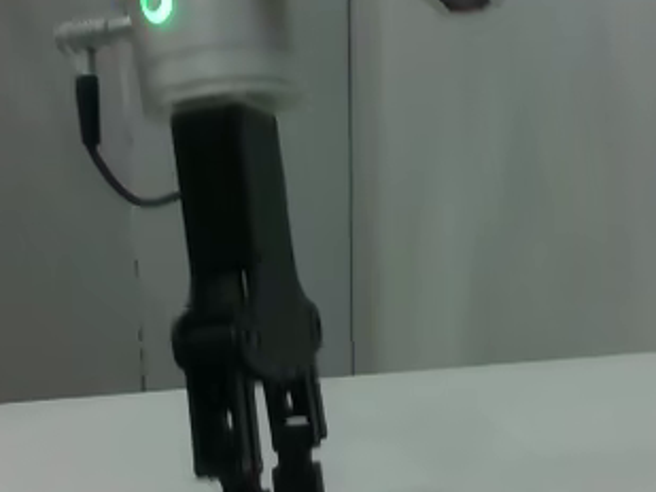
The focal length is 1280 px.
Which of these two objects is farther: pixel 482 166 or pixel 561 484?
pixel 482 166

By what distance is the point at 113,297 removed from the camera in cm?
212.4

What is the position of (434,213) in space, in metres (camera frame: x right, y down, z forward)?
(0.139, -0.043, 1.677)

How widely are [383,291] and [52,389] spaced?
0.608 metres

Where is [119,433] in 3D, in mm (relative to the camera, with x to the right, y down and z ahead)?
(-118, 107, 731)

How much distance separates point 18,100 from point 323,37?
1.594 feet

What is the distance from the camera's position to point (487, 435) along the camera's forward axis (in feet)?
2.435

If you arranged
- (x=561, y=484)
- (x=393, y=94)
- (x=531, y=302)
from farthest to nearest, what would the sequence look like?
(x=393, y=94) > (x=531, y=302) > (x=561, y=484)

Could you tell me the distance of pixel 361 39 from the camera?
1959 mm

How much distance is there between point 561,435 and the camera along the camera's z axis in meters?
0.745

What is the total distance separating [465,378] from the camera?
33.28 inches

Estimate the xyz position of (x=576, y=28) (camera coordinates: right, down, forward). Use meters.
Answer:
(0.244, -0.213, 1.271)

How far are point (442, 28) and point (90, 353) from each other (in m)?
0.872

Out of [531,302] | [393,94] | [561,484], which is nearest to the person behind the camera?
[561,484]

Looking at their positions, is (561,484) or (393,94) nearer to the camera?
(561,484)

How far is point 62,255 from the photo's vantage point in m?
2.097

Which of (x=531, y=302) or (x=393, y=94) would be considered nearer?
(x=531, y=302)

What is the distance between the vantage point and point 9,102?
80.05 inches

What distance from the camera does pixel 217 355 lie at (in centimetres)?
42.8

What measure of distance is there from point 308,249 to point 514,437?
1.376 metres

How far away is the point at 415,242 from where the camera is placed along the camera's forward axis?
1763mm

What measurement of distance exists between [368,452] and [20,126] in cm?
145.4

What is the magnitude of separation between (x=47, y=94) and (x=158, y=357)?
467 mm
